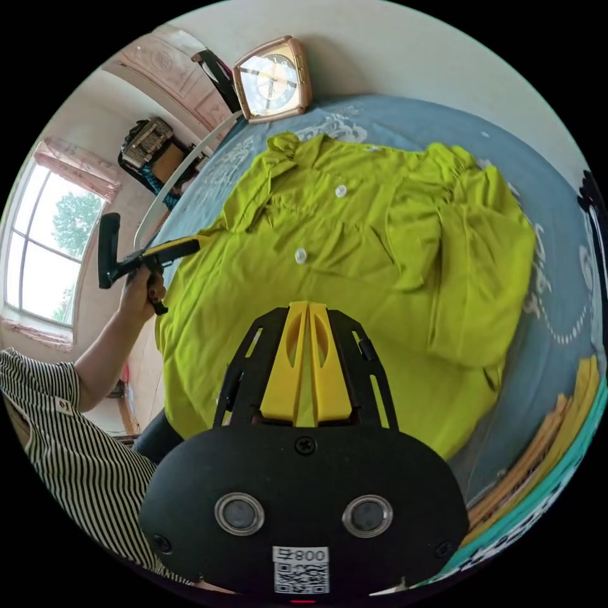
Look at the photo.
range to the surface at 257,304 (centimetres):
27.2
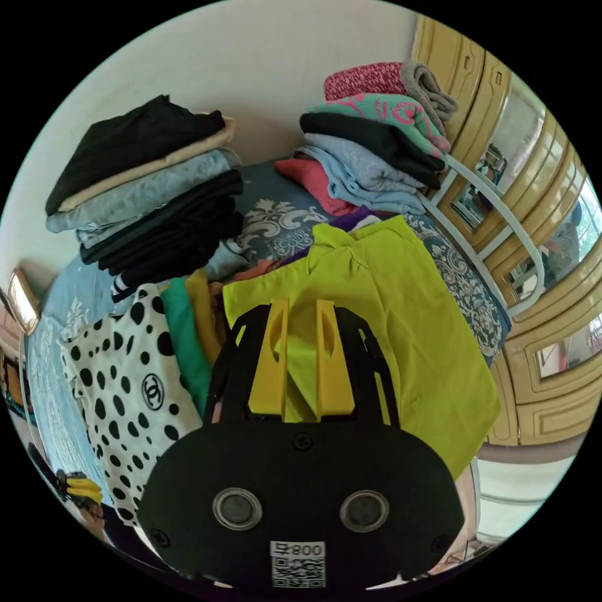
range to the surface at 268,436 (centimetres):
4.5
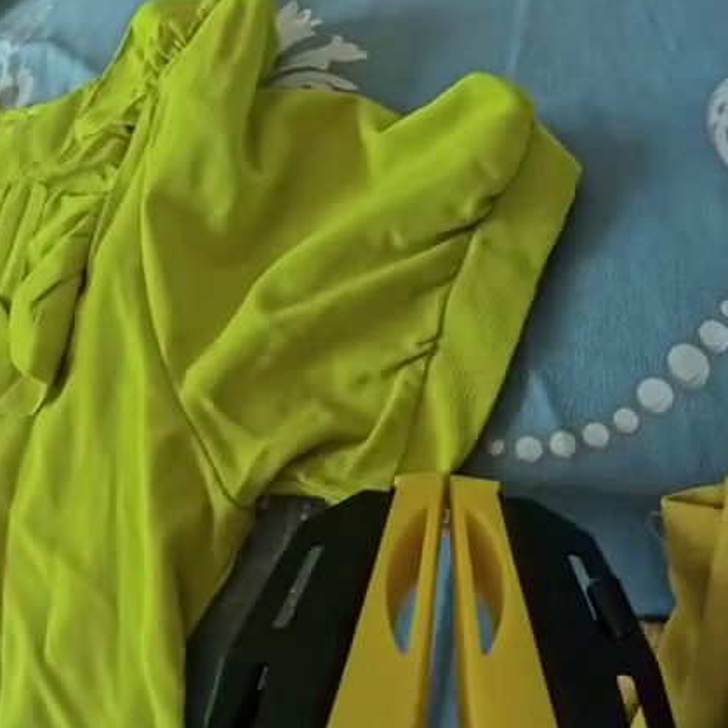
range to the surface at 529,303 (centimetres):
20.7
